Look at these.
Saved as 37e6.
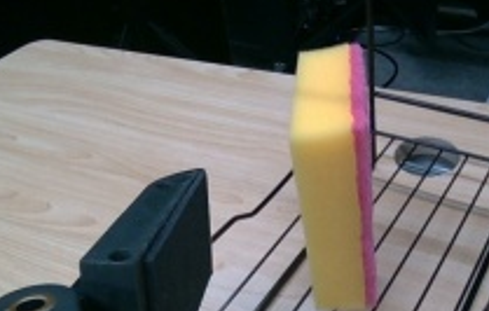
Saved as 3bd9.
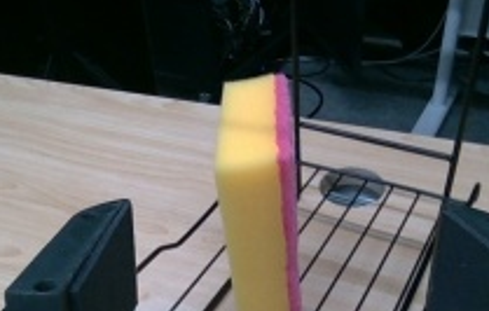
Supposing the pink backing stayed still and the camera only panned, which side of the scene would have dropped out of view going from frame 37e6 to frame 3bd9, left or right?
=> left
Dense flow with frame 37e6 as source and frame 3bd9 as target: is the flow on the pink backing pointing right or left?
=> left
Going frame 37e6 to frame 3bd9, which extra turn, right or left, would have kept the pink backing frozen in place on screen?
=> left
